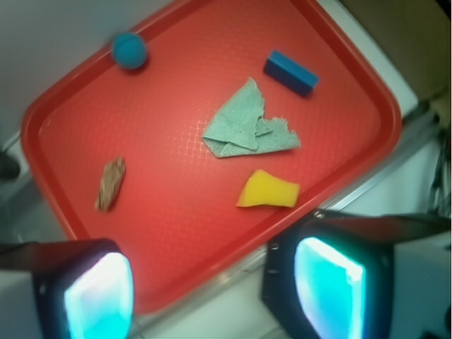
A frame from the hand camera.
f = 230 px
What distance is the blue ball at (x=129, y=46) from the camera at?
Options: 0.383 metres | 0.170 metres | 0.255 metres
0.255 metres

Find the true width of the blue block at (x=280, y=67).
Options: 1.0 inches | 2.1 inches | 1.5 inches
1.0 inches

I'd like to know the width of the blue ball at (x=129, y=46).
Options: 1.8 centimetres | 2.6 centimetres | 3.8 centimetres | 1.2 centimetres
3.8 centimetres

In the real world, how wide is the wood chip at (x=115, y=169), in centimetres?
2.1 centimetres

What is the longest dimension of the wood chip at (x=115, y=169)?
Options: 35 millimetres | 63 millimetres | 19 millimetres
63 millimetres

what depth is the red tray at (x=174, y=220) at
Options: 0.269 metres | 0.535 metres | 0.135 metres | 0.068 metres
0.269 metres

